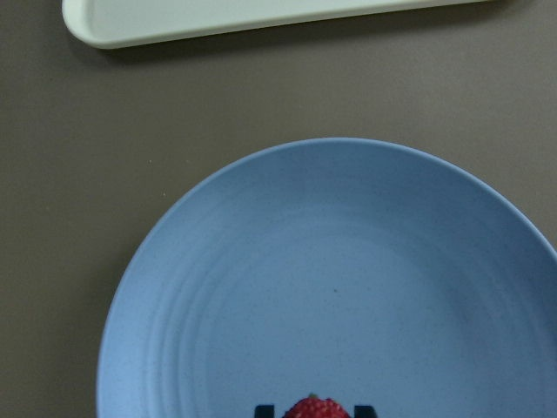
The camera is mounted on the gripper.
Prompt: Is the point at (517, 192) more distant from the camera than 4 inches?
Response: Yes

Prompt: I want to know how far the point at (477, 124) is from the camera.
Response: About 8.7 inches

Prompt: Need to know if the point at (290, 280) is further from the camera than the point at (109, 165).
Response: No

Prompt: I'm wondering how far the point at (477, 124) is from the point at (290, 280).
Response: About 5.3 inches

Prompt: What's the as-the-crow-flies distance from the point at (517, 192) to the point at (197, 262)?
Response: About 6.8 inches

